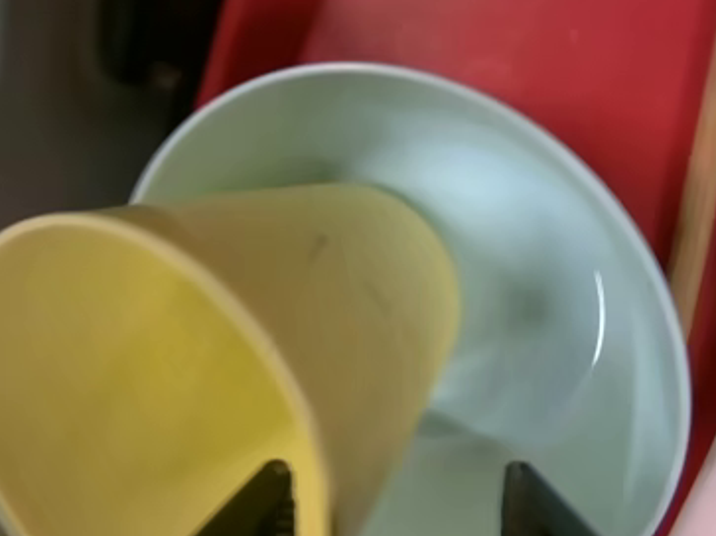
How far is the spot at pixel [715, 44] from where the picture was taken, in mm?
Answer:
121 mm
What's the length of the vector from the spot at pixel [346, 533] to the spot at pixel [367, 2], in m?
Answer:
0.118 m
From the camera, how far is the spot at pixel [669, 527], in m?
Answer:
0.156 m
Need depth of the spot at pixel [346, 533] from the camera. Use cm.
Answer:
8.4 cm
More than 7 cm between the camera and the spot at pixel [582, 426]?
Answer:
yes
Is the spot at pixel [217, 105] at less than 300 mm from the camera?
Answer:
yes
